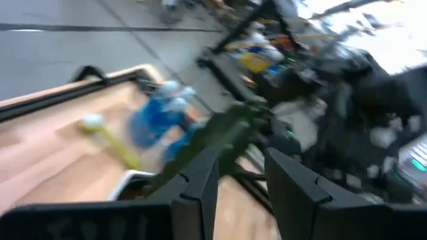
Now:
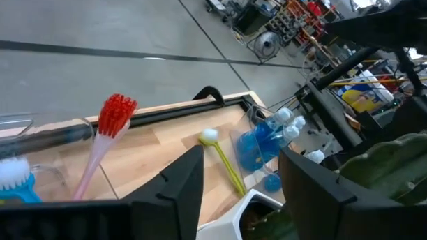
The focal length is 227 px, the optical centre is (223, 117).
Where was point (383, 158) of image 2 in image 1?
[213, 126]
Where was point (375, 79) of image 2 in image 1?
[266, 41]
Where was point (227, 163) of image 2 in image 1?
[119, 144]
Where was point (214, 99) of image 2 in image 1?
[97, 79]
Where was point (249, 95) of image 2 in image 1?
[142, 69]
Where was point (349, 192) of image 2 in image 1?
on the gripper
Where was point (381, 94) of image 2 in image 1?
[272, 55]
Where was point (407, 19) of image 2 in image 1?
moved
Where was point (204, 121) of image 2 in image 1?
[85, 106]
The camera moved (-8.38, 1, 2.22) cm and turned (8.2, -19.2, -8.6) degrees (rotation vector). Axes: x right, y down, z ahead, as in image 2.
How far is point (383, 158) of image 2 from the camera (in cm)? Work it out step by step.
Match in image 1: (213, 126)
Lens distortion: small
With the camera's turn undone = (213, 126) rotated by (-8.2, 19.2, 8.6) degrees = (287, 164)
Shift in x = 287 - 383 = -96 px
Pixels from centre = 287 - 223 = 64 px
Depth = (focal length * move right - pixels from centre * move ahead) / shift = (227 * (-8.38) - 64 * 2.22) / (-96) = (-1902.26 - 142.08) / (-96) = -2044.34 / (-96) = 21.3 cm
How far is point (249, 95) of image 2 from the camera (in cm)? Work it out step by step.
Match in image 1: (142, 69)
Lens distortion: small
With the camera's turn undone = (142, 69) rotated by (-8.2, 19.2, 8.6) degrees = (227, 99)
Shift in x = 227 - 249 = -22 px
Pixels from centre = 227 - 223 = 4 px
Depth = (focal length * move right - pixels from centre * move ahead) / shift = (227 * (-8.38) - 4 * 2.22) / (-22) = (-1902.26 - 8.88) / (-22) = -1911.14 / (-22) = 86.9 cm
